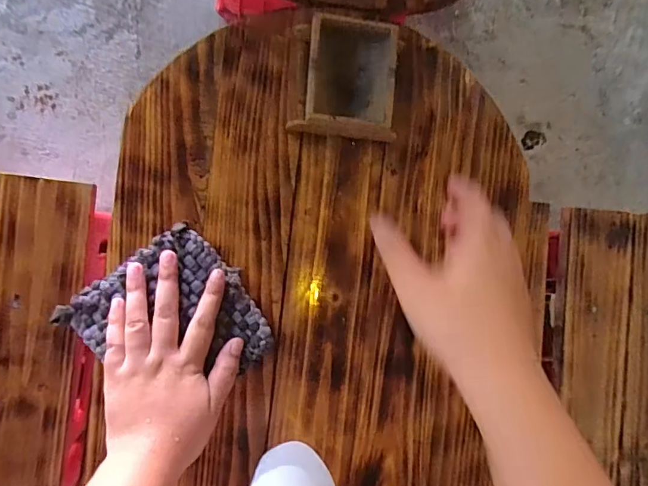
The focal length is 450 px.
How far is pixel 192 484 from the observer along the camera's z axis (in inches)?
15.02

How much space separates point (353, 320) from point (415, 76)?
0.234 metres

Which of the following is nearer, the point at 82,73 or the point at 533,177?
the point at 82,73

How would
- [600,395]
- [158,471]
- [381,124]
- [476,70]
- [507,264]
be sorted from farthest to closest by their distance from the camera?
1. [476,70]
2. [600,395]
3. [381,124]
4. [158,471]
5. [507,264]

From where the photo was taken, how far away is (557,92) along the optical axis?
0.846m

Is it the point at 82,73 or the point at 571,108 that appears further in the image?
the point at 571,108

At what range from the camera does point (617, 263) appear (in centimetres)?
55.4

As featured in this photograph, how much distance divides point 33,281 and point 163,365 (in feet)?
0.635

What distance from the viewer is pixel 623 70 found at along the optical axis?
0.868m

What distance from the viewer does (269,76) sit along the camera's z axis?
40.5 cm

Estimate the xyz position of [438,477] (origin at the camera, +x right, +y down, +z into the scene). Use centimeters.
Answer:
(10.7, 21.9, 41.6)

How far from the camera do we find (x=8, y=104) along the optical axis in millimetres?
694

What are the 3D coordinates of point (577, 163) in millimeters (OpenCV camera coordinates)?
(481, -151, 853)

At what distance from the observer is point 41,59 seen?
70.9 centimetres

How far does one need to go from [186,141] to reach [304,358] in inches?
8.49

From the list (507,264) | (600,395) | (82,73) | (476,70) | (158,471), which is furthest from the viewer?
(476,70)

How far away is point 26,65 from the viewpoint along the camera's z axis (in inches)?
27.66

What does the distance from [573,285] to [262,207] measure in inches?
15.56

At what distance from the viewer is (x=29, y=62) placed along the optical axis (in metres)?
0.704

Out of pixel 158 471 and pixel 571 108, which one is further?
pixel 571 108

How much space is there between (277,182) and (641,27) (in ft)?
2.927

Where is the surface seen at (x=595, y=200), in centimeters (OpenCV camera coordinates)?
(52.5, -8.3, 86.6)

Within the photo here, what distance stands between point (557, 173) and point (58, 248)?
815mm
